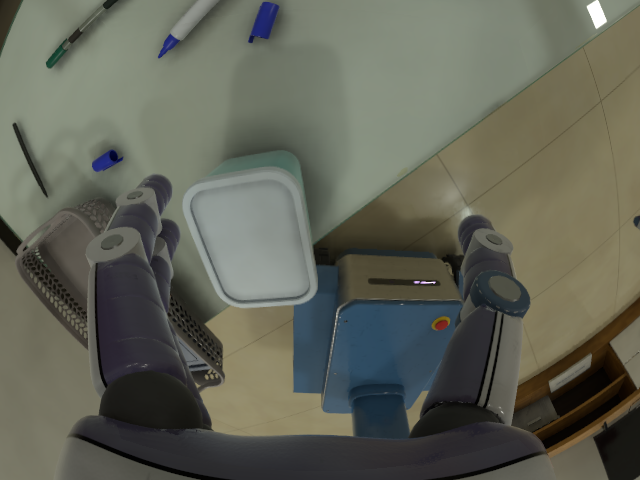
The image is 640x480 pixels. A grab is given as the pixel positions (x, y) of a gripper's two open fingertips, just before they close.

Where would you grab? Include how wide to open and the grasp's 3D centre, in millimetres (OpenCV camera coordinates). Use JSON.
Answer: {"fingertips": [[22, 160], [36, 142]], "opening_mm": 55, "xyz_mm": [-414, -125, 258]}

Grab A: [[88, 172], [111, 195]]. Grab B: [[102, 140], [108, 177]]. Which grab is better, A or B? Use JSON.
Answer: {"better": "B", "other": "misses"}

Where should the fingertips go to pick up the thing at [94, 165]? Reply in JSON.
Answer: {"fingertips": [[105, 142], [117, 172]]}

